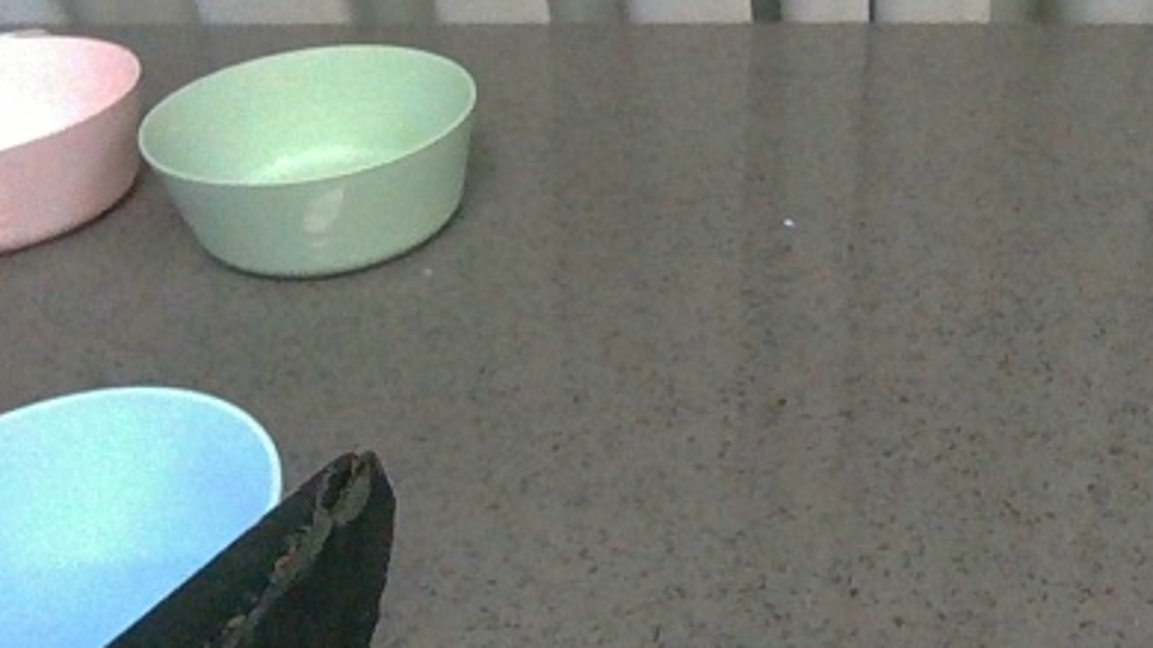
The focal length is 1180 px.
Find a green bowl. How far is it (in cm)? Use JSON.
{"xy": [317, 184], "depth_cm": 38.2}
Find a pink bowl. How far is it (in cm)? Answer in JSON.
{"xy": [42, 102], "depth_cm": 48.9}
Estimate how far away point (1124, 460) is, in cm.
33.1
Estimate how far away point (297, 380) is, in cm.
36.5
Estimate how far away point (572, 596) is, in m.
0.29
